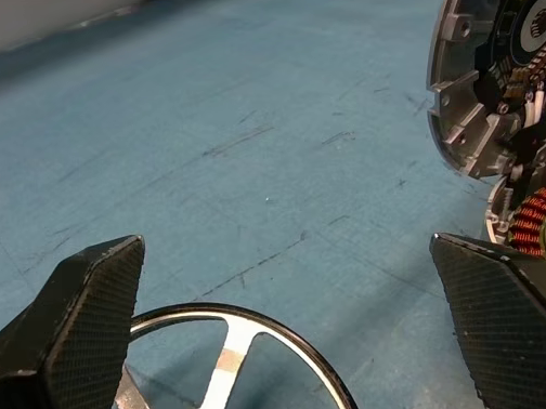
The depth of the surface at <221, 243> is 7.4 inches.
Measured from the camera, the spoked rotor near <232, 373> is 4.0 inches away.
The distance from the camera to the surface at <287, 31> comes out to 15.0 inches.
